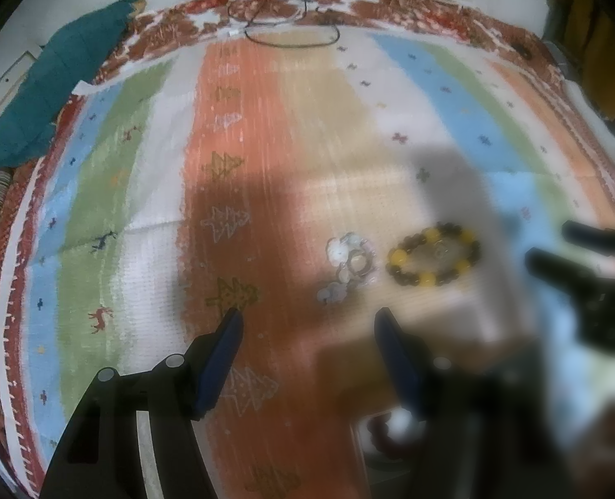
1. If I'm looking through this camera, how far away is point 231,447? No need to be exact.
0.13 m.
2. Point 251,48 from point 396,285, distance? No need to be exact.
0.43 m.
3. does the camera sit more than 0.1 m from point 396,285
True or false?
True.
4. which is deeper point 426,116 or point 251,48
Point 251,48.
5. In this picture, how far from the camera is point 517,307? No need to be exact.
0.18 m.
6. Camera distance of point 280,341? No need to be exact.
0.17 m.
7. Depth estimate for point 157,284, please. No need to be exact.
0.18 m.
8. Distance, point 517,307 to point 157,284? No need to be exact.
0.33 m.
